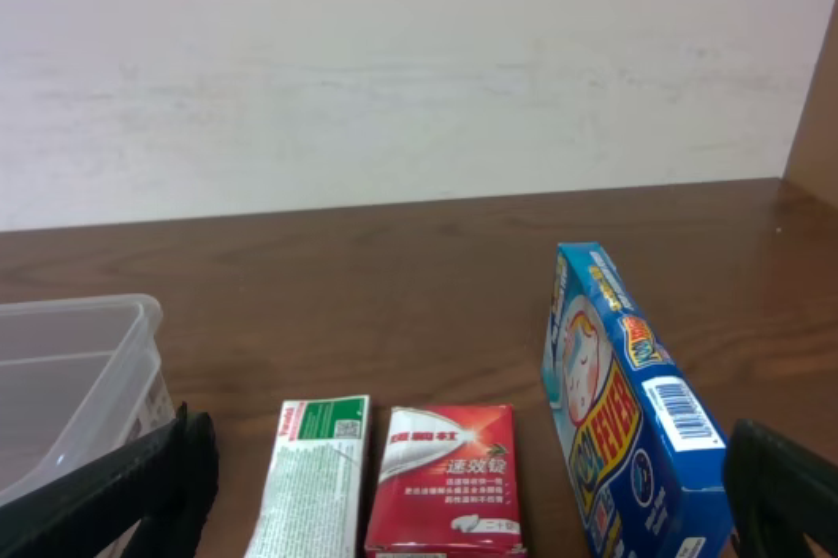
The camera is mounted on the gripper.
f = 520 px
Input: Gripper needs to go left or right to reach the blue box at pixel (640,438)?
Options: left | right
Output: right
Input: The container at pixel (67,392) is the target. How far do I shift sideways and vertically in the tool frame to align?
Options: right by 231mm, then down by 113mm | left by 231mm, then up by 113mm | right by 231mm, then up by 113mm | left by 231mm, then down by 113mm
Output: left by 231mm, then down by 113mm
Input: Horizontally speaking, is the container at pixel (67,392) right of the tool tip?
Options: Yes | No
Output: No
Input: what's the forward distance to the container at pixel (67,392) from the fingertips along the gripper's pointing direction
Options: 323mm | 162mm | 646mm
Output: 162mm
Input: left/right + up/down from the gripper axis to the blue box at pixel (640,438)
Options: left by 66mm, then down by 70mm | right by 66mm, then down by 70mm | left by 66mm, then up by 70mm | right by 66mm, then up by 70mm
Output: right by 66mm, then down by 70mm
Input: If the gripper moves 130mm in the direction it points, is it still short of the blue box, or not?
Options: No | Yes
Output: No
